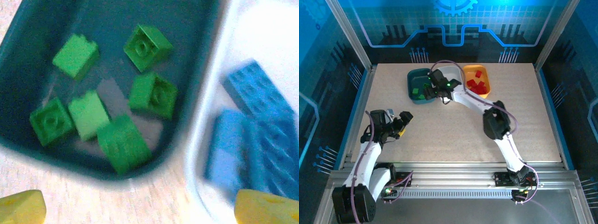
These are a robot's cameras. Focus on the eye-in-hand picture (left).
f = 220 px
To center the white tray at <273, 42> on the tool axis, the gripper moves 143 mm right and 40 mm up.
To center the dark teal tray at <124, 8> on the tool axis, the gripper moves 16 mm left and 72 mm up.
The photo places the dark teal tray at <124, 8> at a depth of 260 mm.
The white tray at <273, 42> lies at roughly 235 mm from the camera.
